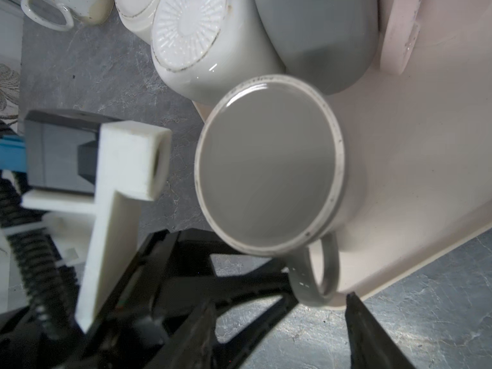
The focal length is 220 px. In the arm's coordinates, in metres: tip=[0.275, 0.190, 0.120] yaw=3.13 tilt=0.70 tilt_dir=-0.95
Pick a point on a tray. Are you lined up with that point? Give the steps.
Tray: at (447, 150)
Where the gripper would land if it went straight down: (300, 289)
Offset right in the picture ≈ 0.085 m
Offset up in the picture ≈ 0.082 m
Picture right, in the arm's axes = (cos(yaw), sin(yaw)) = (cos(3.13), sin(3.13)) = (-1.000, 0.012)
Picture up, in the arm's axes = (-sin(yaw), cos(yaw)) = (-0.012, -1.000)
Move = offset right × picture right + offset up × picture up = 0.085 × (-1.000, 0.012) + 0.082 × (-0.012, -1.000) = (-0.086, -0.081) m
New position = tip + move = (0.275, 0.190) + (-0.086, -0.081) = (0.189, 0.109) m
Length of the move = √((-0.086)² + (-0.081)²) = 0.118 m
Lined up (within 0.02 m)? 0.118 ≥ 0.02, so no
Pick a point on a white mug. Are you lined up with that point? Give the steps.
White mug: at (186, 31)
Where the gripper would land if it went straight down: (300, 289)
Offset right in the picture ≈ -0.082 m
Offset up in the picture ≈ 0.158 m
Picture right, in the arm's axes = (cos(yaw), sin(yaw)) = (cos(3.13), sin(3.13)) = (-1.000, 0.012)
Picture up, in the arm's axes = (-sin(yaw), cos(yaw)) = (-0.012, -1.000)
Move = offset right × picture right + offset up × picture up = -0.082 × (-1.000, 0.012) + 0.158 × (-0.012, -1.000) = (0.080, -0.159) m
New position = tip + move = (0.275, 0.190) + (0.080, -0.159) = (0.355, 0.031) m
Length of the move = √(0.080² + (-0.159)²) = 0.178 m
Lined up (within 0.02 m)? 0.178 ≥ 0.02, so no
